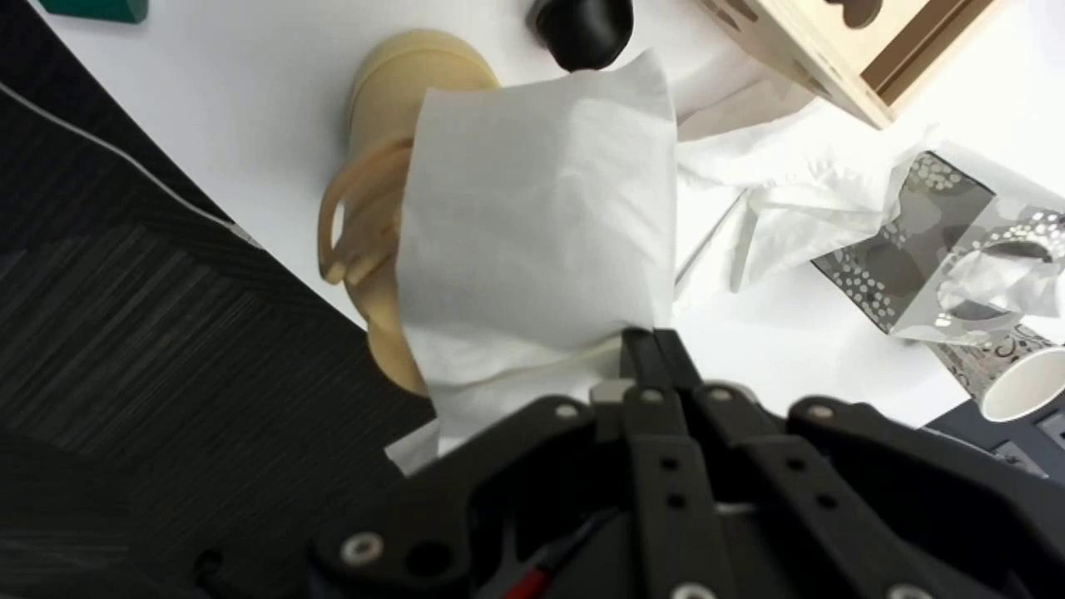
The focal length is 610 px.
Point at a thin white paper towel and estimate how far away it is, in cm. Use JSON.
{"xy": [534, 260], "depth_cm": 16.5}
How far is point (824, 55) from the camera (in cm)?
28.0
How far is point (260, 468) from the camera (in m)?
1.576
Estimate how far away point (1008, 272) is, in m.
0.399
